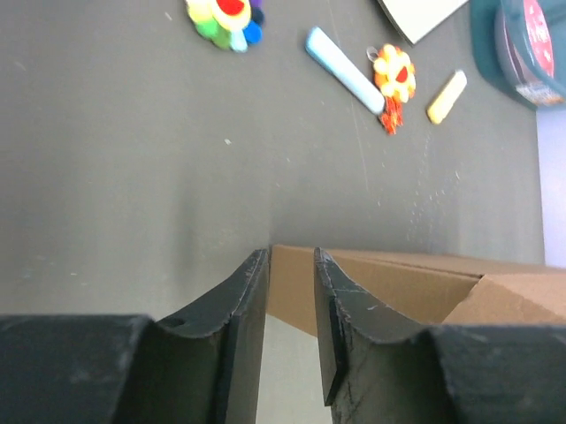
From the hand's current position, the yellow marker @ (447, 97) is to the right.
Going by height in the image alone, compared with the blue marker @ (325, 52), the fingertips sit lower.
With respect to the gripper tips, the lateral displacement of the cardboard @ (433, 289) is 74 mm to the right.
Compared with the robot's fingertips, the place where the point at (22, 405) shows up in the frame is lower.
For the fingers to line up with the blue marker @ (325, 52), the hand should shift 34 mm to the right.
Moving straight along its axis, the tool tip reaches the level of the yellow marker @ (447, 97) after 354 mm.
